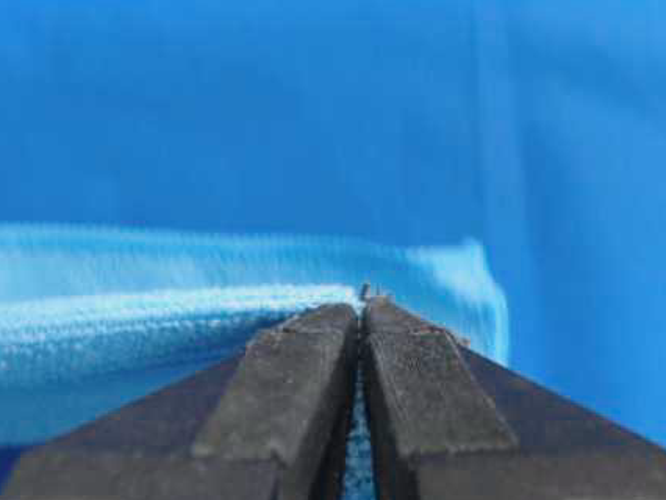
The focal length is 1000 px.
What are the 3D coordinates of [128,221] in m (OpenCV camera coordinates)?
(-0.049, -0.007, 0.239)

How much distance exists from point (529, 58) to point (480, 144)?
0.03 m

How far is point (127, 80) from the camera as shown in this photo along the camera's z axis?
256 millimetres

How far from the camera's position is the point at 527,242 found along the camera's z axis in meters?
0.23

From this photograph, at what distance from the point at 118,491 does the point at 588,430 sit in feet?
0.11

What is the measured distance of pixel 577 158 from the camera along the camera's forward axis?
0.24m

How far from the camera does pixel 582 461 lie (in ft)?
0.22

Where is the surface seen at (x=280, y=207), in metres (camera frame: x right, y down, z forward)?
(-0.012, -0.010, 0.238)

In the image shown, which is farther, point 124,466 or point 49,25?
point 49,25

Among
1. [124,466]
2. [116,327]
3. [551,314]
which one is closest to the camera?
[124,466]

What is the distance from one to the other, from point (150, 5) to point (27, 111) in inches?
1.71

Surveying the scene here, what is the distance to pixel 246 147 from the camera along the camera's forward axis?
245mm

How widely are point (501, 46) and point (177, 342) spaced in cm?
13.7

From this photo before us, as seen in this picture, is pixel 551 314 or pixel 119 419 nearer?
pixel 119 419

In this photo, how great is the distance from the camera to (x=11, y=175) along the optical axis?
0.807 ft

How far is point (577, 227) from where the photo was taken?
0.23 m

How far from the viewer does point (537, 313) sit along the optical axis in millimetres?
223

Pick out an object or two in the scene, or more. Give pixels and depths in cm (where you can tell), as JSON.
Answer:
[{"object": "royal-blue cloth", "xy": [654, 155], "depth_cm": 23.9}, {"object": "towel", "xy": [58, 335]}]
